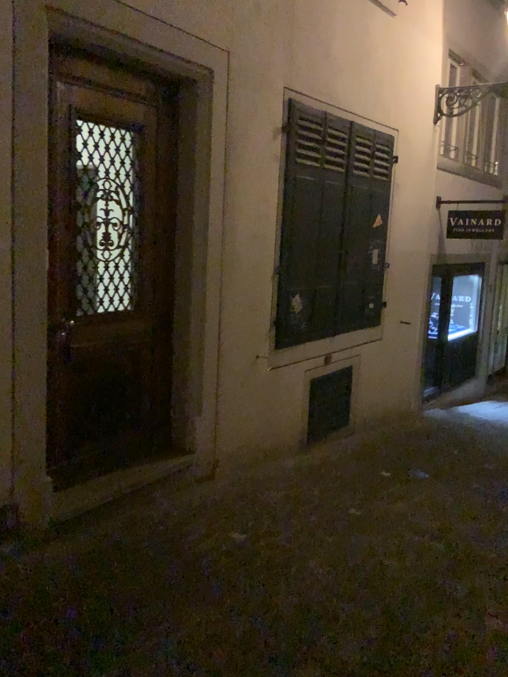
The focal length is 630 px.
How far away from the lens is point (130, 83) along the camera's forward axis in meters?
3.83

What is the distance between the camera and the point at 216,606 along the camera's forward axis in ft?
9.77

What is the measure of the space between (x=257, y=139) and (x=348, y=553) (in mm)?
2980

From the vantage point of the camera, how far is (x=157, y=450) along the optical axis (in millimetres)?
4443

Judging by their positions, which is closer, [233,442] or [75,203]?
[75,203]

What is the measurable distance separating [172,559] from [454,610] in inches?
57.7

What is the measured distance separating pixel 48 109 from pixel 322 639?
111 inches

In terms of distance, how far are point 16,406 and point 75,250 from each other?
3.21 ft

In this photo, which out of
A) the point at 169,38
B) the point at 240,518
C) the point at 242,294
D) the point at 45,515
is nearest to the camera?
the point at 45,515

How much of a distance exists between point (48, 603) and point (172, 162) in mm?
2743

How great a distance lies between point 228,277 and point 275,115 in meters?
1.36

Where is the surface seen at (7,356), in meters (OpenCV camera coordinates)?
(-1.21, 0.09, 3.08)

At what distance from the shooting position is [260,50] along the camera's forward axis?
4555 millimetres

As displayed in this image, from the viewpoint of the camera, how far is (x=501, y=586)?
3455 mm

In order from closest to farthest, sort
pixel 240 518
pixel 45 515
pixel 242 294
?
pixel 45 515
pixel 240 518
pixel 242 294

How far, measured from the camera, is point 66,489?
3795 mm

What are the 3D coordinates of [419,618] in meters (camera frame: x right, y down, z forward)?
(0.79, 1.34, 3.04)

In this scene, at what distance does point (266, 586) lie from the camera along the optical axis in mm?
3213

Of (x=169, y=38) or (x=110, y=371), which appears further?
(x=110, y=371)

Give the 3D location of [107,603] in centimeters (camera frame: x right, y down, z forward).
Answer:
(-67, 121, 290)

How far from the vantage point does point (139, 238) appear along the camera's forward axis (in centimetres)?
413

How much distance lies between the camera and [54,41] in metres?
3.11

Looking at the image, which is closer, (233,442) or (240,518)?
(240,518)
